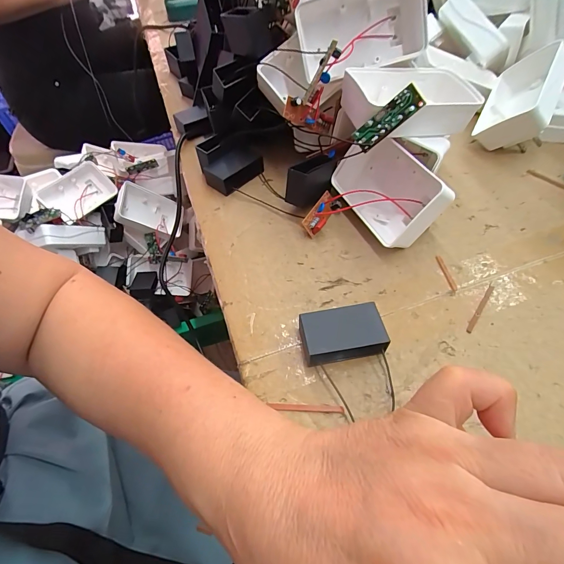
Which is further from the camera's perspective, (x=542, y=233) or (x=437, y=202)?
(x=542, y=233)

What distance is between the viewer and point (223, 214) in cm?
28.9

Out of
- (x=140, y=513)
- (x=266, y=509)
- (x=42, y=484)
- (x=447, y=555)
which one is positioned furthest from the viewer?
(x=140, y=513)

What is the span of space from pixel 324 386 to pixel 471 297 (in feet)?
0.387

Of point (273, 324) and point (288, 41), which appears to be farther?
point (288, 41)

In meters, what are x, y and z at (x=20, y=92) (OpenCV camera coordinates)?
(-0.598, -0.434, 0.760)

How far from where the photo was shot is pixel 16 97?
0.775m

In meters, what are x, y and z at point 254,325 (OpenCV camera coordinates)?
(-0.018, 0.029, 0.224)

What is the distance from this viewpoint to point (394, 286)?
236 mm

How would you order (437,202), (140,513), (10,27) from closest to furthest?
(437,202) → (140,513) → (10,27)

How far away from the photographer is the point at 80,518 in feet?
0.831

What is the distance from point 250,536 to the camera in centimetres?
11.4

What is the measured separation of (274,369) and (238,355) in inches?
0.98

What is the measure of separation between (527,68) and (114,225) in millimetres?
519

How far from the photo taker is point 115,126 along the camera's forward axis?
783 millimetres

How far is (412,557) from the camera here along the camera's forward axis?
0.281ft

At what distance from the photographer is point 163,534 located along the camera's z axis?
1.045 feet

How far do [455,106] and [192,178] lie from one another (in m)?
0.227

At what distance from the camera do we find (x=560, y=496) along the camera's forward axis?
0.302 ft

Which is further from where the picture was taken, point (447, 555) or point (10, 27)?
point (10, 27)

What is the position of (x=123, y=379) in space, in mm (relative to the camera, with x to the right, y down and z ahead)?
(-83, 51, 173)

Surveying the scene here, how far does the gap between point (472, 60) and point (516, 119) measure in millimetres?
141
